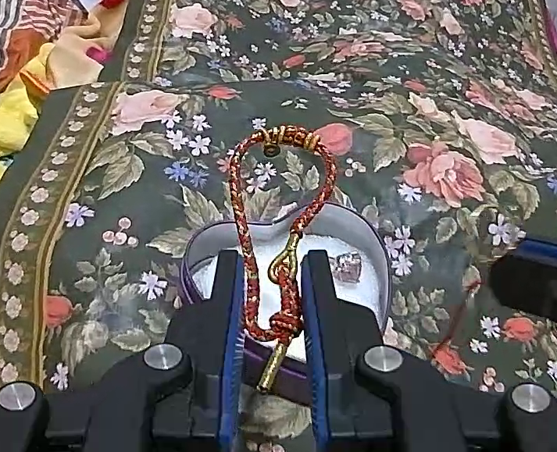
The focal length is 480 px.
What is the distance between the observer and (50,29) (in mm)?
759

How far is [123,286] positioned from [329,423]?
17.6 centimetres

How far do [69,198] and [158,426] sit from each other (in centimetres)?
21.8

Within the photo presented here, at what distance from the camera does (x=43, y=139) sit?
303 millimetres

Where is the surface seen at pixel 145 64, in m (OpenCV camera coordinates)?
(-0.137, -0.163, 0.459)

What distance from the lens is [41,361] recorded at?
0.695 ft

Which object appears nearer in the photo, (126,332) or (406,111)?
(126,332)

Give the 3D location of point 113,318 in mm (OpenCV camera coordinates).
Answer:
(-78, 46, 218)

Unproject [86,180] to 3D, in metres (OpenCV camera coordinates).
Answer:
(-0.113, -0.024, 0.267)

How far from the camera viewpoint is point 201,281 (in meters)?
0.210

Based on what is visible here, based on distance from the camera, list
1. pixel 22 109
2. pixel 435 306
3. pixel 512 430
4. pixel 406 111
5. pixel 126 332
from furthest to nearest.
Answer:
pixel 22 109 → pixel 406 111 → pixel 435 306 → pixel 126 332 → pixel 512 430

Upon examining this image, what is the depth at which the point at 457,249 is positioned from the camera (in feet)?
0.897

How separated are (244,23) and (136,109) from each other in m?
0.272

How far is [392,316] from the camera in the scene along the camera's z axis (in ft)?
0.829

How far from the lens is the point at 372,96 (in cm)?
35.5

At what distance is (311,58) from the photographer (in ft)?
1.703

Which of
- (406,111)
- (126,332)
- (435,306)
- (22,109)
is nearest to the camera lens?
(126,332)

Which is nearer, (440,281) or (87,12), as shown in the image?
(440,281)

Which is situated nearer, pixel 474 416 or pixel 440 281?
pixel 474 416

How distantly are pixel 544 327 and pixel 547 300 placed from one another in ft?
0.566

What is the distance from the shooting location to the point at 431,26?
625mm

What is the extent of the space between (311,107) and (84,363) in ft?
0.719

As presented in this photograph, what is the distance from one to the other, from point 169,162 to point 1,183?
11.1 cm
